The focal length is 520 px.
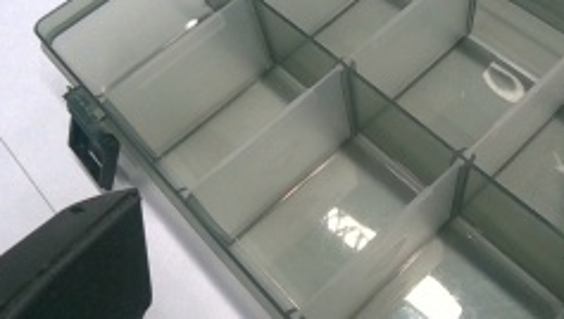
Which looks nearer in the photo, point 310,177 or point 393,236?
point 393,236

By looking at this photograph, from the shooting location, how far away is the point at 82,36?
0.201 metres

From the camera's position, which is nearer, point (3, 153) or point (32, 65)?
point (3, 153)

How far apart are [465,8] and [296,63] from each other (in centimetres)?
6.6

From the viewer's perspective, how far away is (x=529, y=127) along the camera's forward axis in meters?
0.164

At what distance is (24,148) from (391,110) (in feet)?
0.513

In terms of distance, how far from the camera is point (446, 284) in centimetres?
16.1

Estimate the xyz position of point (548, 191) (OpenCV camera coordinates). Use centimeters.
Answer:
(9.1, 1.1, 16.7)

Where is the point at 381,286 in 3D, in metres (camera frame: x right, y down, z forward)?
(0.033, 0.041, 0.164)

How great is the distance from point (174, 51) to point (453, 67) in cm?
10.4

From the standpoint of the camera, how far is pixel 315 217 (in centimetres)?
18.2

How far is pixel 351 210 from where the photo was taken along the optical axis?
18.1 centimetres

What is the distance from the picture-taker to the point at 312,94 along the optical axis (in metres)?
0.159

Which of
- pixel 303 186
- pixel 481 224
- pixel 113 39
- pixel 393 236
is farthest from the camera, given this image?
pixel 113 39

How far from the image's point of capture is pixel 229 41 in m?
0.193

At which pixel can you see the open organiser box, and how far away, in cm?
[362,174], 18.6 cm

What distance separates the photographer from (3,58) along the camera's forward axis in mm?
255

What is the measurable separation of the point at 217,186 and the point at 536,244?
93 mm
